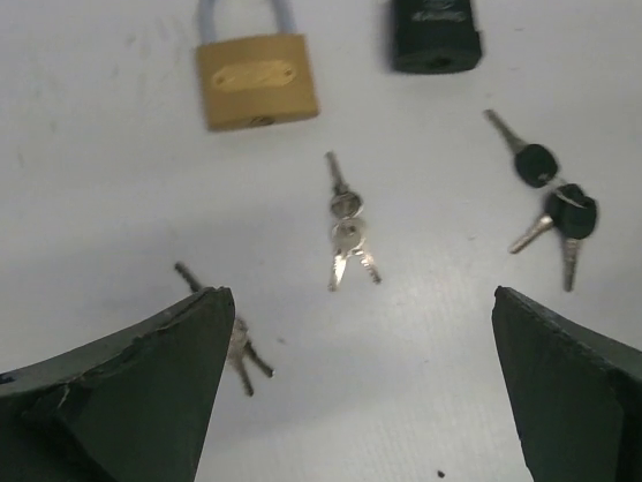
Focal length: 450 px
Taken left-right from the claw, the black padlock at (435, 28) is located 4 cm right.
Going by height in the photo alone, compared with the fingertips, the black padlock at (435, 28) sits higher.
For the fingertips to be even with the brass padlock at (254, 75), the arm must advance 16 cm.
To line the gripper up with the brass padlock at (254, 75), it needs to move 7 cm left.
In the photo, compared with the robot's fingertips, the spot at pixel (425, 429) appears lower.
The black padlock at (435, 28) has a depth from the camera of 27 cm.
